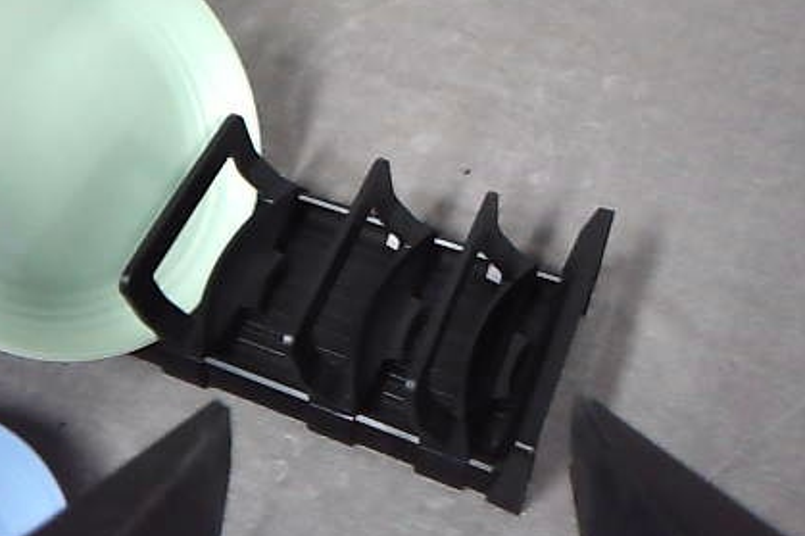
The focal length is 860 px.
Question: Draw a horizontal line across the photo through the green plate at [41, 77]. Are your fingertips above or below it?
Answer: In the photo, the fingertips are below the green plate at [41, 77].

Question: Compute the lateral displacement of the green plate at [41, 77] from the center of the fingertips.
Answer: Something like 16.6 centimeters to the left.

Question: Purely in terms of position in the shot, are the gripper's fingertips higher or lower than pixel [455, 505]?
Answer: The gripper's fingertips are higher in the shot.

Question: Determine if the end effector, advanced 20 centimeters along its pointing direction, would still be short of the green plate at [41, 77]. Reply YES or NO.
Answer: YES.

